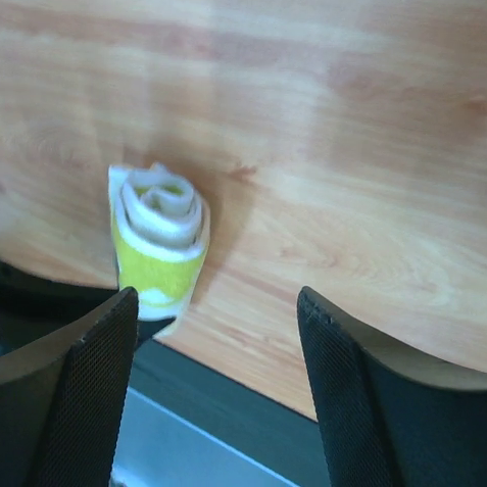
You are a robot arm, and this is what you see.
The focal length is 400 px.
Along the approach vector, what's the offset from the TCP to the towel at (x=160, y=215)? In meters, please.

0.060 meters.

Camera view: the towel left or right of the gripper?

Left.

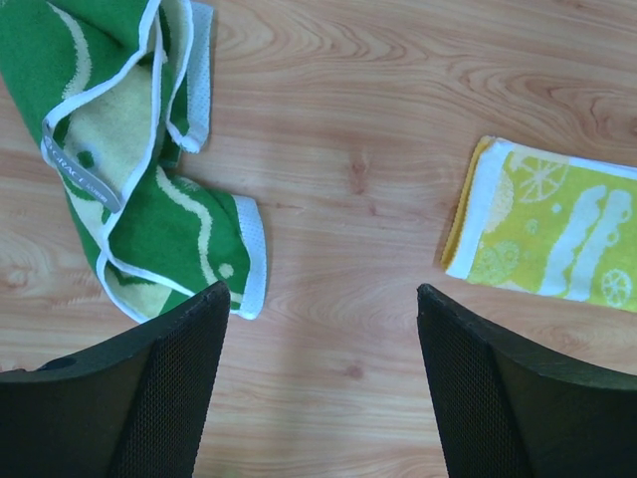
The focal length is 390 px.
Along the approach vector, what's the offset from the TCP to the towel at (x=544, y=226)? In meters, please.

0.140 meters.

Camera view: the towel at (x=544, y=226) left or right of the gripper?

Right.

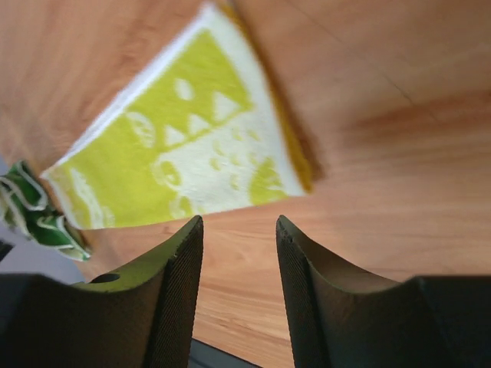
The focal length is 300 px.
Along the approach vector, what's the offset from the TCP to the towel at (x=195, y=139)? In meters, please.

0.087 meters.

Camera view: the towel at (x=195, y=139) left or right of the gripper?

Left.

